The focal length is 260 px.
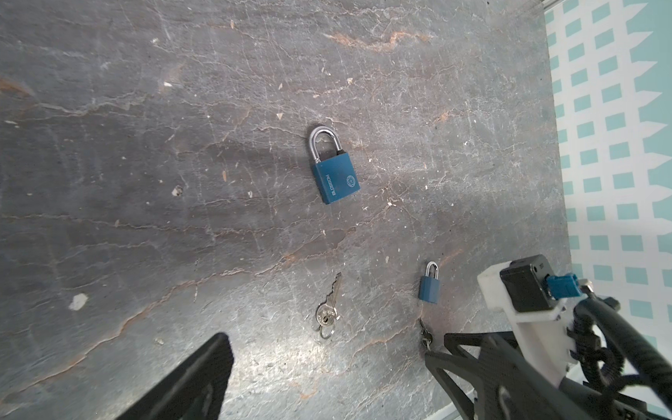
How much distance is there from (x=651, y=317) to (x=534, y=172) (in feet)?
1.138

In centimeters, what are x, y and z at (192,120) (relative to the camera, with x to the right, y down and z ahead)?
(-10.0, -6.0, 18.8)

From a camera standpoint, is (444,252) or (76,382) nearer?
(76,382)

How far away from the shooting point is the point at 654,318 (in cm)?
45.7

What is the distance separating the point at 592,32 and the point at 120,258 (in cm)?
90.9

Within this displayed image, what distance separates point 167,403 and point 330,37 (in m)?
0.279

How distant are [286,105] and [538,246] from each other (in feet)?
1.629

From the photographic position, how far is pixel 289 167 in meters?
0.222

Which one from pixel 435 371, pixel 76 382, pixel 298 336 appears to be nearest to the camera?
pixel 76 382

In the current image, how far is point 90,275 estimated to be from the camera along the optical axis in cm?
15.7

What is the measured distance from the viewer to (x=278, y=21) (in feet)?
0.743

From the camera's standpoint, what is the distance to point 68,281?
0.153 meters

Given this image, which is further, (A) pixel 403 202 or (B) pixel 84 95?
(A) pixel 403 202

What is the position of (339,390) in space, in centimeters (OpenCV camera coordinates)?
(0.4, 14.6, 22.8)

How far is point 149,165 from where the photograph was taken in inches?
6.86

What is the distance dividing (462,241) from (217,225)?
0.294 metres

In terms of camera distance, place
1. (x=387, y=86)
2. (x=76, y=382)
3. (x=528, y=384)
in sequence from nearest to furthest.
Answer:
(x=528, y=384) < (x=76, y=382) < (x=387, y=86)

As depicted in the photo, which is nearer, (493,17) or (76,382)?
(76,382)

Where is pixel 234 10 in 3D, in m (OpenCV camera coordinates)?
(-0.081, -0.150, 0.208)

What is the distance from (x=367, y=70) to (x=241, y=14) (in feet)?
0.424

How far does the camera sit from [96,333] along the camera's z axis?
0.157 metres

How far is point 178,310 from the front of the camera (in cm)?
17.6

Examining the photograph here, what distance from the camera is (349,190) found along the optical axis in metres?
0.233
